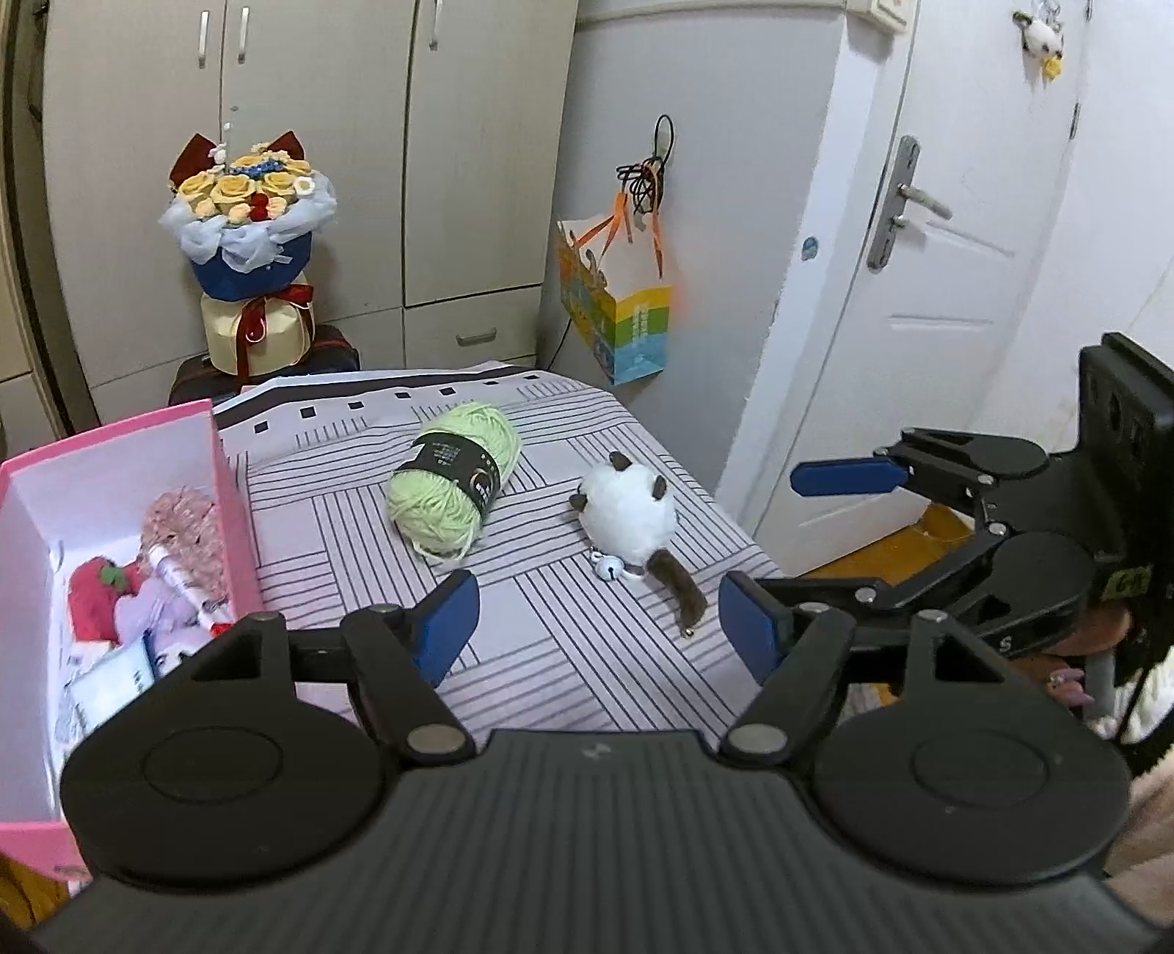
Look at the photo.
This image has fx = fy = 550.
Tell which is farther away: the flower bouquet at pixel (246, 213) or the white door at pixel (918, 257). the white door
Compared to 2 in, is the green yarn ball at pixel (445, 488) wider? yes
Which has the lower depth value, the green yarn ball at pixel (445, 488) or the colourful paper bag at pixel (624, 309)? the green yarn ball
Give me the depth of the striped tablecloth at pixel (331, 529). about 0.401 m
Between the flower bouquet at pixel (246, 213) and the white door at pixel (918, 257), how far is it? about 1.043 m
